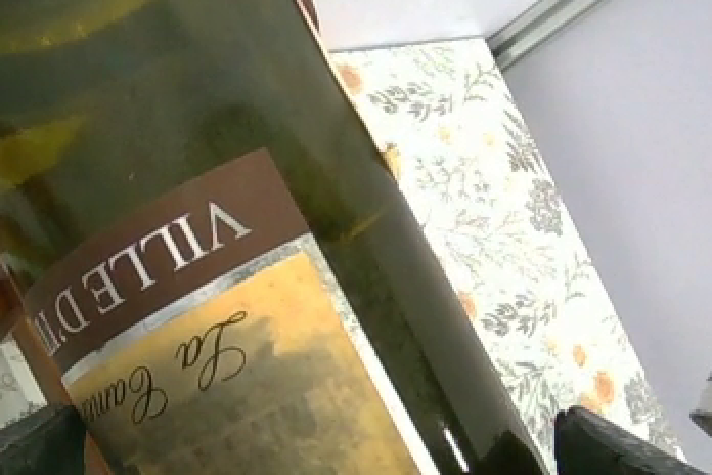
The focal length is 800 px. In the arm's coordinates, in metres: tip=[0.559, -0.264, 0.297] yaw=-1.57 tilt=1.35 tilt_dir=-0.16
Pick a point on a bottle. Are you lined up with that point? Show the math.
Bottle: at (252, 326)
Going straight down, the gripper lands at: (312, 426)
Gap right in the picture ≈ -0.029 m
Gap up in the picture ≈ 0.003 m
Picture right, in the arm's axes = (cos(yaw), sin(yaw)) = (cos(-1.57), sin(-1.57)) = (0.001, -1.000)
Picture up, in the arm's axes = (-sin(yaw), cos(yaw)) = (1.000, 0.001)
Move = gap right × picture right + gap up × picture up = -0.029 × (0.001, -1.000) + 0.003 × (1.000, 0.001) = (0.003, 0.029) m
Goal = tip + move = (0.559, -0.264) + (0.003, 0.029) = (0.562, -0.235) m
Distance to move = √(0.003² + 0.029²) = 0.029 m
Lined up (within 0.02 m)? 0.029 ≥ 0.02, so no
